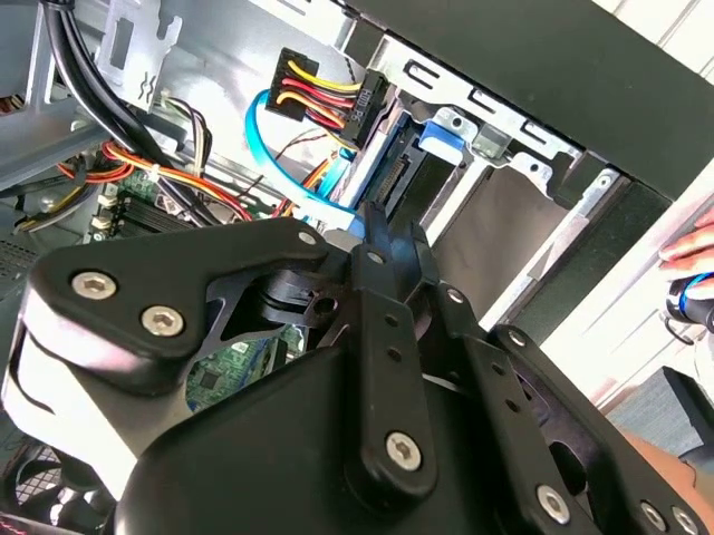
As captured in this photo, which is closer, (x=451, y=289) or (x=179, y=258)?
(x=179, y=258)

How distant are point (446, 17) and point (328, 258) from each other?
0.081 m

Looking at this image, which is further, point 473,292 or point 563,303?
point 473,292

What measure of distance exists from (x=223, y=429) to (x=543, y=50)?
0.139 meters

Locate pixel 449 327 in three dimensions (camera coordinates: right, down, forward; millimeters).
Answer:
(23, 16, 111)

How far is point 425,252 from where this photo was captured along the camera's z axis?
0.477 feet

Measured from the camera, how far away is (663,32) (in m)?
0.290

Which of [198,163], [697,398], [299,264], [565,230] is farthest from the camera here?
[697,398]

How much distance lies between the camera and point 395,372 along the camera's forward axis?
0.260 feet

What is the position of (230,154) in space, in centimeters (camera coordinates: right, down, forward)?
(-9.4, -8.3, 32.9)

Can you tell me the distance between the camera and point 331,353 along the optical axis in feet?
0.287

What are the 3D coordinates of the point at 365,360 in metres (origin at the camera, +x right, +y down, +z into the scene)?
(0.002, 0.017, 0.079)

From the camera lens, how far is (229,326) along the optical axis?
103 mm

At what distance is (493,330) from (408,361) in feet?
0.148

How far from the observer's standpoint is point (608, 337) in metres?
0.404

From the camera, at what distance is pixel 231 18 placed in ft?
0.931

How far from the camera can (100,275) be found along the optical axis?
0.236ft

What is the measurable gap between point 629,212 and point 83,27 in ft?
1.078

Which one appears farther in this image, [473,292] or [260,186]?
[260,186]

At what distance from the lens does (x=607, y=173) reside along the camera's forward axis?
6.32 inches

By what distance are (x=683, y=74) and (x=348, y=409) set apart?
149 millimetres

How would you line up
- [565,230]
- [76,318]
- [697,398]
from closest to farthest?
1. [76,318]
2. [565,230]
3. [697,398]

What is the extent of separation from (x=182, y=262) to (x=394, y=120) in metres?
0.118
